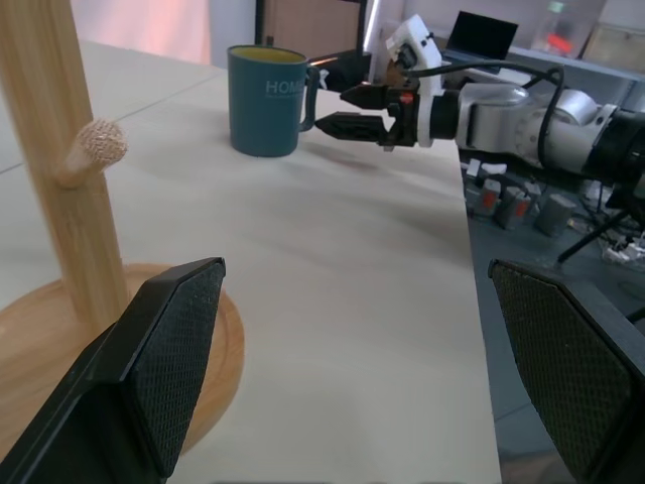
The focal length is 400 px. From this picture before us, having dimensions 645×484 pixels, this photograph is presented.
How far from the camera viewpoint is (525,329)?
0.085 m

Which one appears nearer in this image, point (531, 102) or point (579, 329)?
point (579, 329)

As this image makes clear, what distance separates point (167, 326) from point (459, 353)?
0.700 feet

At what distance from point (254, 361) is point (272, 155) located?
261 mm

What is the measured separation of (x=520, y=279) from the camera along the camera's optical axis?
8.7 cm

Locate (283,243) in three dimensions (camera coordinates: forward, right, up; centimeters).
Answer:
(30.6, -2.9, 0.0)

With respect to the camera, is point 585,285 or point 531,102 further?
point 531,102

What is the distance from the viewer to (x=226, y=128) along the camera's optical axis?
47.1 cm

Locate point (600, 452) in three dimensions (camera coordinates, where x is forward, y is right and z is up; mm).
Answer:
(63, 45, -34)

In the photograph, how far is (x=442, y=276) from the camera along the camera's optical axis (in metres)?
0.303

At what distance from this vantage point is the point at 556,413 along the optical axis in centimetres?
7.3

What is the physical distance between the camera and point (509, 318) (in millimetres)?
92

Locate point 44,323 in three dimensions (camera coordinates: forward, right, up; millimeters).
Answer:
(202, -143, -41)

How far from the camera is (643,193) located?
311 mm

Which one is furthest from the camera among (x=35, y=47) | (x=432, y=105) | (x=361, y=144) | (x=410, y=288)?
(x=361, y=144)

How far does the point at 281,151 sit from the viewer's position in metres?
0.423

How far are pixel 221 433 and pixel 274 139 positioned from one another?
0.983ft

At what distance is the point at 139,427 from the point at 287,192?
0.319 metres

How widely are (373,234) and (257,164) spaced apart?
0.150m

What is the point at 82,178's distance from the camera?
0.129 metres

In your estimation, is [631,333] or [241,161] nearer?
[631,333]

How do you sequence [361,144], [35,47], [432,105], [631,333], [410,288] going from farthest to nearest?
[361,144] → [432,105] → [410,288] → [35,47] → [631,333]

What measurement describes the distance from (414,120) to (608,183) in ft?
0.584
